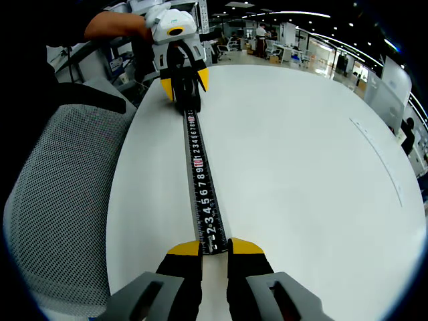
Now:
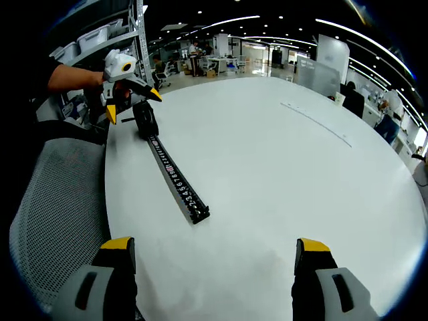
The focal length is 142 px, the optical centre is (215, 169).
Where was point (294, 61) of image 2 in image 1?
[358, 74]
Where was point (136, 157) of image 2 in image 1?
[162, 135]
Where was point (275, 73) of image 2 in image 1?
[337, 78]
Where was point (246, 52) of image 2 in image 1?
[312, 49]
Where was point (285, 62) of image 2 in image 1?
[349, 71]
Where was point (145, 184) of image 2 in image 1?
[160, 177]
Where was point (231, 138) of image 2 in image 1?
[290, 147]
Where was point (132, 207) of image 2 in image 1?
[135, 203]
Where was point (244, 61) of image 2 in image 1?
[309, 57]
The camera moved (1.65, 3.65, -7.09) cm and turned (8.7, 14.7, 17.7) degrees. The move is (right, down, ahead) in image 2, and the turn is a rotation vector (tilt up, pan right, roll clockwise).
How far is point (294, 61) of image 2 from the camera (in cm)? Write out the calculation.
Same point in image 1: (358, 74)
Lens distortion: too large to triangulate
Depth: about 363.2 cm
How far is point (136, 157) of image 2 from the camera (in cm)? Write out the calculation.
Same point in image 1: (162, 135)
Lens distortion: too large to triangulate
Depth: about 26.1 cm
